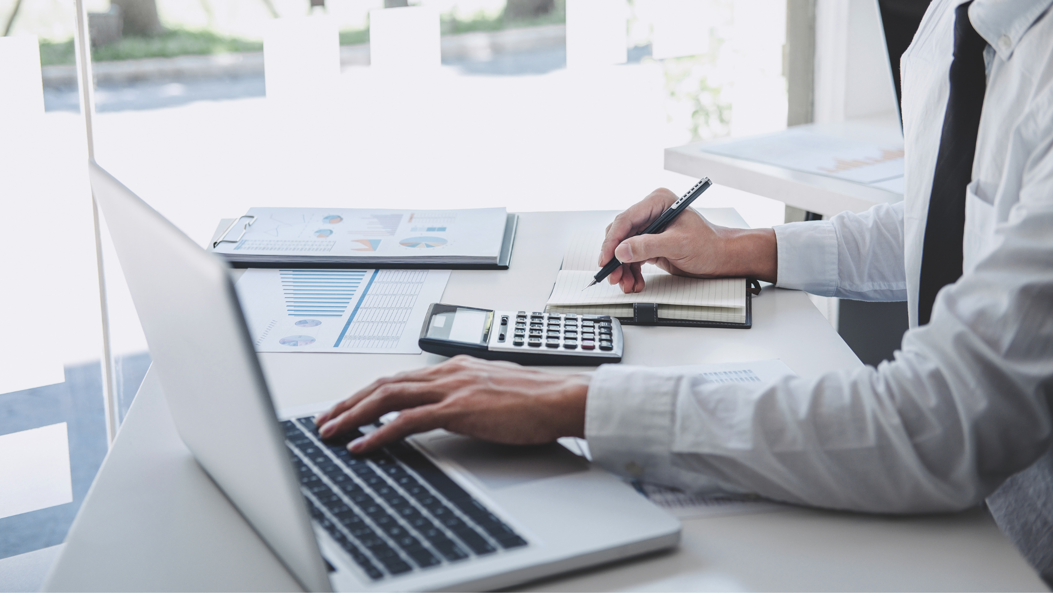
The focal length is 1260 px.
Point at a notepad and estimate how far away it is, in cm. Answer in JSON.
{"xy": [655, 292], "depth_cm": 114.4}
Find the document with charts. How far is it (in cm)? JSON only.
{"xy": [366, 236], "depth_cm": 132.5}
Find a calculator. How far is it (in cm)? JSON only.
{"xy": [521, 337], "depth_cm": 104.6}
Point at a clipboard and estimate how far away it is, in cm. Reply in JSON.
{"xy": [379, 265], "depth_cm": 125.7}
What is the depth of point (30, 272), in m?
1.68
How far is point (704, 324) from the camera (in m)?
1.10
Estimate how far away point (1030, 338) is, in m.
0.82
